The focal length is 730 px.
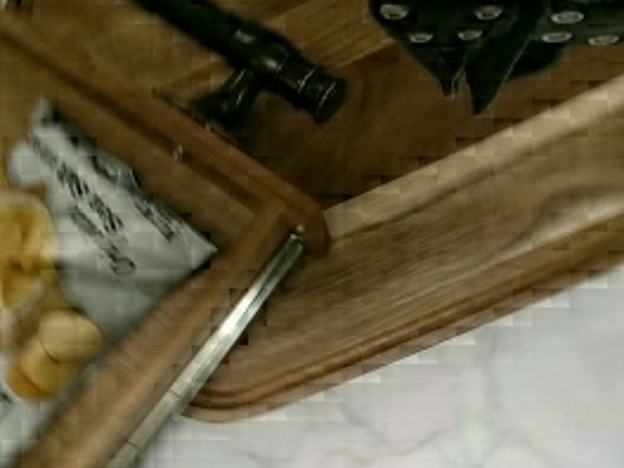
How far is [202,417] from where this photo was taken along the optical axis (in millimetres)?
388

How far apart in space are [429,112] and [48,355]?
0.236m

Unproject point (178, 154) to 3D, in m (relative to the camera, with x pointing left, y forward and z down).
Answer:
(0.070, 0.381, -0.041)

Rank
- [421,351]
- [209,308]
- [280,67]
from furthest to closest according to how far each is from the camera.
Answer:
[421,351], [280,67], [209,308]

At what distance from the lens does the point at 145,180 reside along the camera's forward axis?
1.252 ft

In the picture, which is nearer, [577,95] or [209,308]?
[209,308]

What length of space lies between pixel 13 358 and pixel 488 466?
0.244 meters

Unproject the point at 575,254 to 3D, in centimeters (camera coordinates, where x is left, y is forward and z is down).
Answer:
(-14.1, 39.0, 1.1)

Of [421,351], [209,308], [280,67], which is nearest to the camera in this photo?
[209,308]

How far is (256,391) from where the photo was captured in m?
0.388

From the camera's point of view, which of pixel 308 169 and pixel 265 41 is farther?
pixel 308 169

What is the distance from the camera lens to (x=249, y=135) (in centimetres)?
41.5

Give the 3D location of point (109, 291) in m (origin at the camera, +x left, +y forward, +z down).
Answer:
(0.099, 0.361, 0.028)

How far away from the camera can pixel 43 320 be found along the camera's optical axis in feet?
1.144

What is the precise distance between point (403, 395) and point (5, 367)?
20.0 cm

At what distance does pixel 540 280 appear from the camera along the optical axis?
1.278 feet

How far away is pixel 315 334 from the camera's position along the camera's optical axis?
392 millimetres

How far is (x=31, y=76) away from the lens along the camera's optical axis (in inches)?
15.63

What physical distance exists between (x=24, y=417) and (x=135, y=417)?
0.253 ft

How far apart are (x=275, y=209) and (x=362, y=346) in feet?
0.387

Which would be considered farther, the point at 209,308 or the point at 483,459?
the point at 483,459

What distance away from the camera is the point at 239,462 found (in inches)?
15.63

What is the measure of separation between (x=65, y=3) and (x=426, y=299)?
27.4 cm
